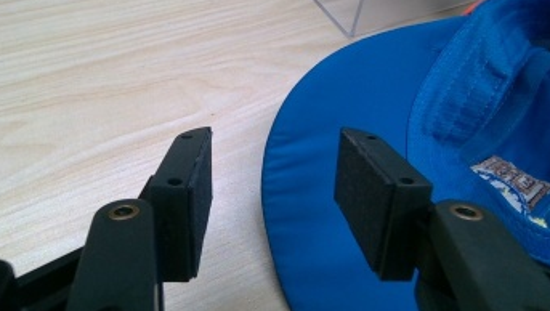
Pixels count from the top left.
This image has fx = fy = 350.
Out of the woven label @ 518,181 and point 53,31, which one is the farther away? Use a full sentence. Measured from the camera, the farther of the woven label @ 518,181 and point 53,31 is point 53,31.
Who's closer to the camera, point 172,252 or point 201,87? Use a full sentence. Looking at point 172,252 and point 201,87, the camera sits closer to point 172,252.
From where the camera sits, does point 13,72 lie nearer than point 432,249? No.
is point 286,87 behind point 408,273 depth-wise Yes.
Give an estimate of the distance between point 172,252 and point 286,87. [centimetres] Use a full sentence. Point 286,87 lies at a distance from point 172,252 of about 13.6 centimeters.
